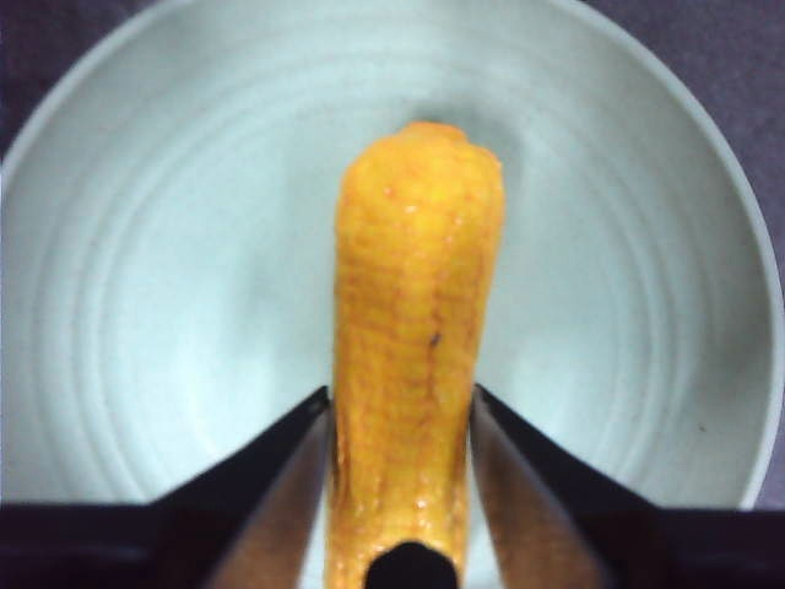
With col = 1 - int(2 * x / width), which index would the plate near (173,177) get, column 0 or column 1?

column 1

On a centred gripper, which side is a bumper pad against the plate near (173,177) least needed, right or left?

right

